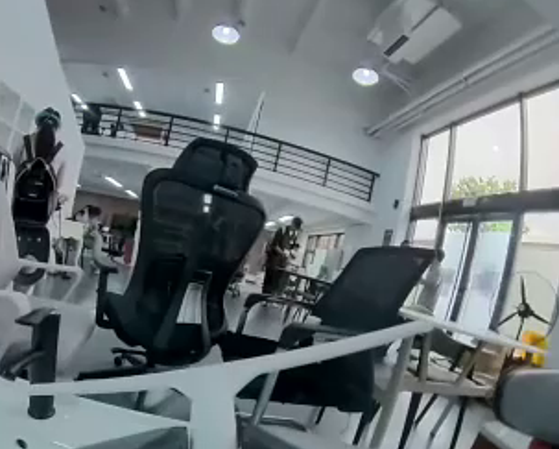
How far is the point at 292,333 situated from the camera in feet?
2.358

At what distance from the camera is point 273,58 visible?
5717 millimetres

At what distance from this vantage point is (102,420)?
0.310m

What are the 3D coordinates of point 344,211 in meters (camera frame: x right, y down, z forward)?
(1.409, -0.294, 6.320)

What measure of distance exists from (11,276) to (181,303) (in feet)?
2.352

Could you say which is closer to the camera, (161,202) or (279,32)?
(161,202)

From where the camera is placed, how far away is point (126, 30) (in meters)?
4.814

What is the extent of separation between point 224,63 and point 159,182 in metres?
5.898

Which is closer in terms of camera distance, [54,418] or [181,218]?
[54,418]

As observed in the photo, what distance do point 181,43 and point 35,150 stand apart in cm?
497.3

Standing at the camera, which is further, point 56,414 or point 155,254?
point 155,254

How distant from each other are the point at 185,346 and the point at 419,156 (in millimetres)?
6338

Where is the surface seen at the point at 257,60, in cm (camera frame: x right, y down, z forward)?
(-32.1, -346.8, 570.9)

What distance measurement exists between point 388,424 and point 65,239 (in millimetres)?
4042

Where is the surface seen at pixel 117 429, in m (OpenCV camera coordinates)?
(-0.240, 0.317, 0.305)

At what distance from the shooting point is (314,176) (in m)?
6.264

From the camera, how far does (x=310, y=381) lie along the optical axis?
2.674 feet

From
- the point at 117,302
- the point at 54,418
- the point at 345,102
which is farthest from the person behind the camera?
the point at 345,102

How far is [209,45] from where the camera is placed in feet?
17.583

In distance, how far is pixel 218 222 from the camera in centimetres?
98.4

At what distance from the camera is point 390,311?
0.872 meters

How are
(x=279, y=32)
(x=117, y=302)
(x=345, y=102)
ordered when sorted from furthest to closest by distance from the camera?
(x=345, y=102)
(x=279, y=32)
(x=117, y=302)

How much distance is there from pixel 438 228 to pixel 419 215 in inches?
23.97
